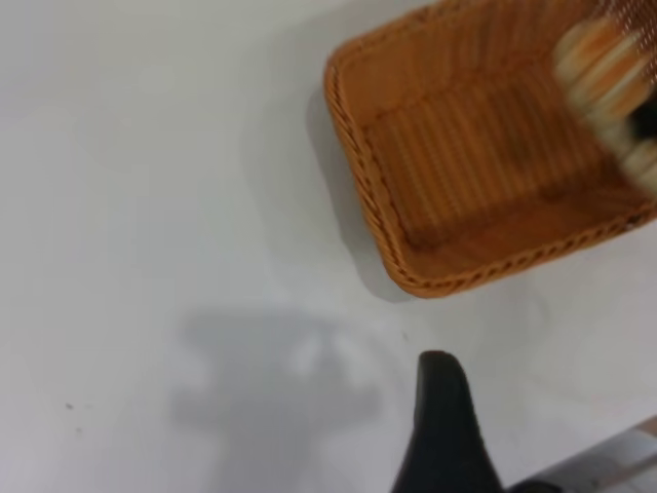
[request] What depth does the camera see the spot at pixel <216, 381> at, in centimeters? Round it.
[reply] 52 centimeters
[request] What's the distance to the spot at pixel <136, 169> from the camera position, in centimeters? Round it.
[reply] 53 centimeters
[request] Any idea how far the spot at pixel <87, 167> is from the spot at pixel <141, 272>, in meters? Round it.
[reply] 0.10 meters
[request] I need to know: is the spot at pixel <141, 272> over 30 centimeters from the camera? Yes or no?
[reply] yes
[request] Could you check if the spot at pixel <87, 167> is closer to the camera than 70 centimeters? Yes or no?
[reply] yes
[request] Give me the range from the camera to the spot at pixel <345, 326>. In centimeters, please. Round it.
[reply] 54 centimeters
